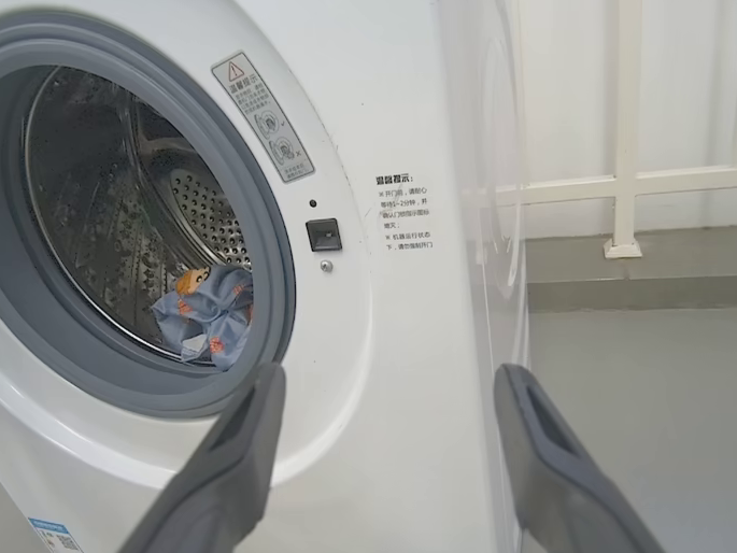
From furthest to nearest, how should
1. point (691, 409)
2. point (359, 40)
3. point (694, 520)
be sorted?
1. point (691, 409)
2. point (694, 520)
3. point (359, 40)

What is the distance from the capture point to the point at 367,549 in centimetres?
43.4

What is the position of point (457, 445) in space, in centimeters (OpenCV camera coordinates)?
(6.0, 11.4, 35.2)

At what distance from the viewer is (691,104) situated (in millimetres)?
893

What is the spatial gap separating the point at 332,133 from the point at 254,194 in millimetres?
78

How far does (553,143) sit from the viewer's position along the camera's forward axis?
96.9 centimetres

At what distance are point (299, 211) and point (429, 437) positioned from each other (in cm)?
17.5

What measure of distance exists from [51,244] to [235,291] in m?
0.191

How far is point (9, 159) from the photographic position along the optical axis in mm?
464

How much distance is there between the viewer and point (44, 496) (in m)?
0.570

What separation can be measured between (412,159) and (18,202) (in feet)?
1.325

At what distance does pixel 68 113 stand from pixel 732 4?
0.968 m

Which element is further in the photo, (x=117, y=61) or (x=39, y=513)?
(x=39, y=513)

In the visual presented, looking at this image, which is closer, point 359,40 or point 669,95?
point 359,40

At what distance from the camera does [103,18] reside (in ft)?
1.051

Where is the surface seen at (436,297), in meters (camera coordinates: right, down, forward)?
(0.040, 0.012, 0.310)

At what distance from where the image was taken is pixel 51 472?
21.39 inches

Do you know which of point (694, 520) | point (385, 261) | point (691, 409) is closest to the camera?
point (385, 261)

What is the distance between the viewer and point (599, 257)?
1.028 meters

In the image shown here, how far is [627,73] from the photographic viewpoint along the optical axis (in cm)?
86.8

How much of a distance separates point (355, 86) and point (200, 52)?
103 millimetres

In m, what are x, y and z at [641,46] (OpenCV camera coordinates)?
(0.451, -0.380, 0.870)

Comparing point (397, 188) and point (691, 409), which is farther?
point (691, 409)
